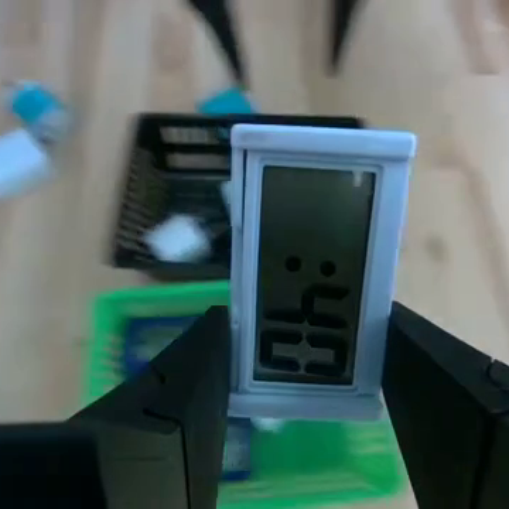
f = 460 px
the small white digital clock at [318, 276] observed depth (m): 0.092
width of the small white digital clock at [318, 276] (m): 0.032
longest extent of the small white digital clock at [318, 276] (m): 0.059
